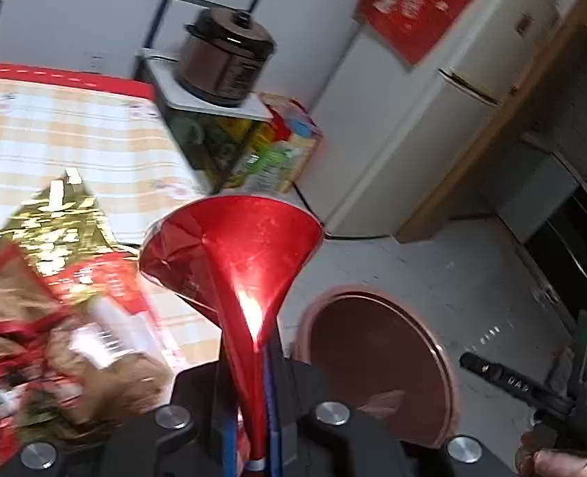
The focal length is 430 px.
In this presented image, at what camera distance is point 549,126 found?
3.077m

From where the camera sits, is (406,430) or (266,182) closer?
(406,430)

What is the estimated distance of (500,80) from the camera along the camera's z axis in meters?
1.483

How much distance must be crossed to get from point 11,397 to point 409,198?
1876 mm

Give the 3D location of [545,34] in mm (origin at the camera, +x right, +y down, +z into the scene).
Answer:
(1044, -800, 1360)

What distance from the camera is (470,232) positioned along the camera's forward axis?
274.1 centimetres

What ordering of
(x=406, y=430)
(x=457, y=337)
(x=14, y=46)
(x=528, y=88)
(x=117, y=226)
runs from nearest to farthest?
(x=117, y=226), (x=406, y=430), (x=14, y=46), (x=528, y=88), (x=457, y=337)

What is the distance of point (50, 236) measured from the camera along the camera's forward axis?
12.63 inches

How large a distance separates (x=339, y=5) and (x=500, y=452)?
2.029 metres

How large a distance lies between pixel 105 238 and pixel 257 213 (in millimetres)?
299

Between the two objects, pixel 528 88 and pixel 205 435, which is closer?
pixel 205 435

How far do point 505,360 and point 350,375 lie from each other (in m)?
1.719

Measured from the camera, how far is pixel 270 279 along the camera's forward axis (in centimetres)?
9.0

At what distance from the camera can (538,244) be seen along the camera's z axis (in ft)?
9.392

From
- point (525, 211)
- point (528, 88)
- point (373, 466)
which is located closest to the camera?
point (373, 466)

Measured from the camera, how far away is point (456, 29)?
1.271 meters

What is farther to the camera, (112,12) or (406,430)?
(112,12)

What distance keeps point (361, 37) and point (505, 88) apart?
25.38 inches

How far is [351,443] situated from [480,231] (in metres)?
3.100

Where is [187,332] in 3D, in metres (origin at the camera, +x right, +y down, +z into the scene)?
(-0.089, 0.081, 0.349)

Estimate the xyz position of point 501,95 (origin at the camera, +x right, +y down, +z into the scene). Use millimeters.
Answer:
(890, -589, 1572)

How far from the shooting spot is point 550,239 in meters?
2.788

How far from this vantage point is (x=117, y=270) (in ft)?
0.956
